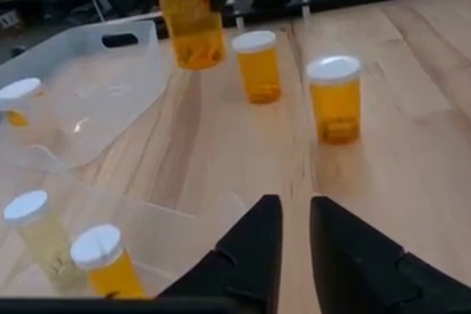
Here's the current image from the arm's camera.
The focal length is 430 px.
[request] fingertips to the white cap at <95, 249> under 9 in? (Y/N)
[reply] Y
